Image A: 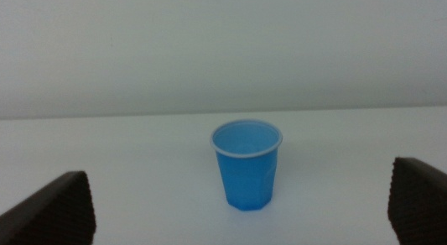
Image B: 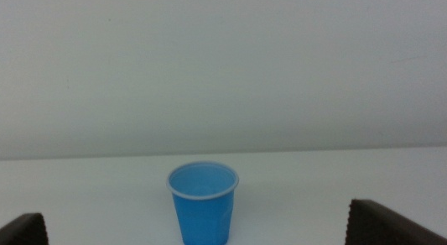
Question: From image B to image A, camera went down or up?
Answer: Down

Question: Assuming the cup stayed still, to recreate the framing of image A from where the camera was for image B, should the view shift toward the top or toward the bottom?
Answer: Toward the bottom

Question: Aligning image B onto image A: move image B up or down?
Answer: Up

